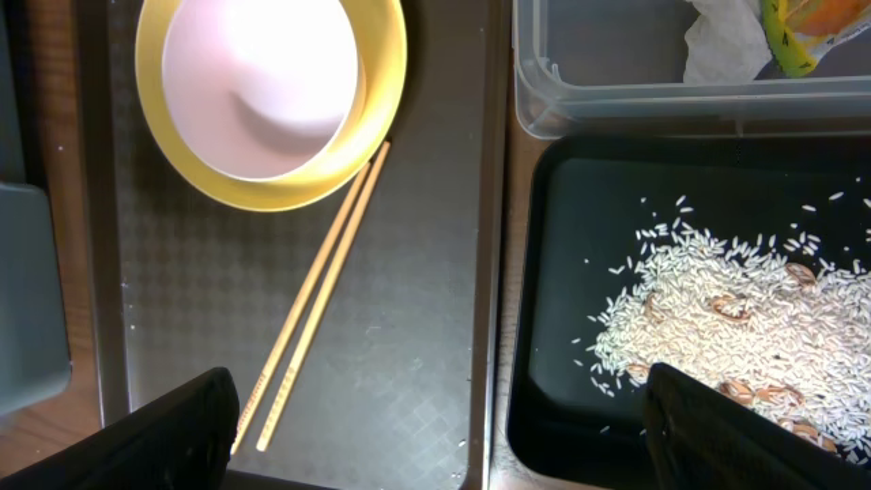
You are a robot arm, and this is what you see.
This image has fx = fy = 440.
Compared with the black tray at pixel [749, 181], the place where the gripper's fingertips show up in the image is lower.
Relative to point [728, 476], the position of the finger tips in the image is higher.
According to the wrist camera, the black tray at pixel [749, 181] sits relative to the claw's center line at 0.2 cm up.
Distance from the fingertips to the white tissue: 22.3 cm.
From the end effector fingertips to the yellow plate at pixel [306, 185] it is 22.0 cm.
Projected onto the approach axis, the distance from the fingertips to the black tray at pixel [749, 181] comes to 16.3 cm.
